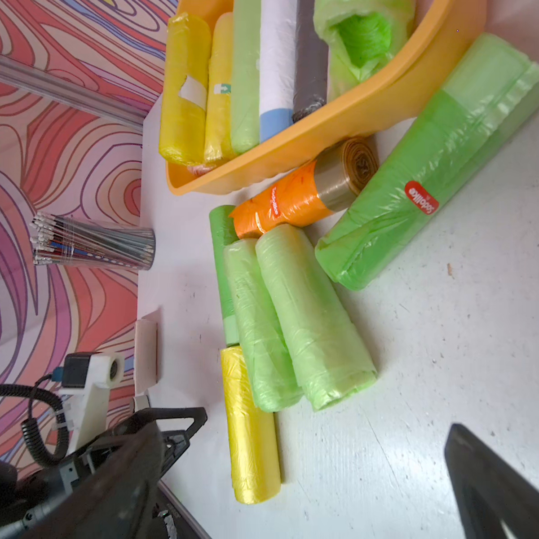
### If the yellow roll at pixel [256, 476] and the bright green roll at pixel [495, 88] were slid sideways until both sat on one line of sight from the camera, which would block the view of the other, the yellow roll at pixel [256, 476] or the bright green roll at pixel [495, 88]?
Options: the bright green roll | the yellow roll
the bright green roll

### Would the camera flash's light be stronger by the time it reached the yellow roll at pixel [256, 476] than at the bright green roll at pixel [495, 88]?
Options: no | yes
no

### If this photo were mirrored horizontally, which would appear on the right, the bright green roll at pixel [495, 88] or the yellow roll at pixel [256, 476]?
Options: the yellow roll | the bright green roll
the yellow roll

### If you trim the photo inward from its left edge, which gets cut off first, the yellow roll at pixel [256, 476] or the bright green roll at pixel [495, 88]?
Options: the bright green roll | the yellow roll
the yellow roll

